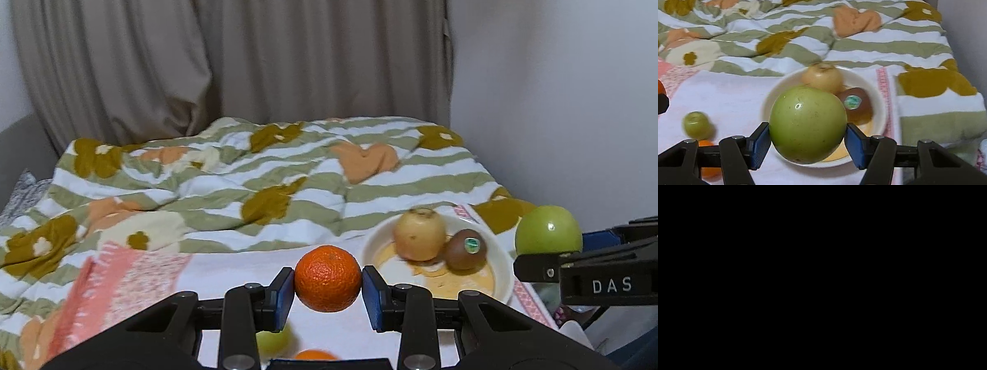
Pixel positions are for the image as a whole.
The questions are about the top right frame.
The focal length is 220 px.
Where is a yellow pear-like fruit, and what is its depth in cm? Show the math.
Location: (823, 78)
Edges: (806, 70), (844, 83)
Size in the image = sqrt((844 - 806)^2 + (83 - 70)^2) = 40 px
Physical size ≈ 6.5 cm
Depth = focal length * physical size / size in the image = 220 * 6.5 / 40 = 35.8 cm
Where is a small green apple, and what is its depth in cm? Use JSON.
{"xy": [696, 125], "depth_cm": 32.0}
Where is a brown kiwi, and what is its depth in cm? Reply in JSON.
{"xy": [858, 104], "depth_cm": 31.4}
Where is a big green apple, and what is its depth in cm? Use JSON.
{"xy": [807, 123], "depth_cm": 12.0}
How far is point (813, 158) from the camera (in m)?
0.125
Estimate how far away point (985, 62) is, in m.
0.641
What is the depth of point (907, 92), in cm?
51.2
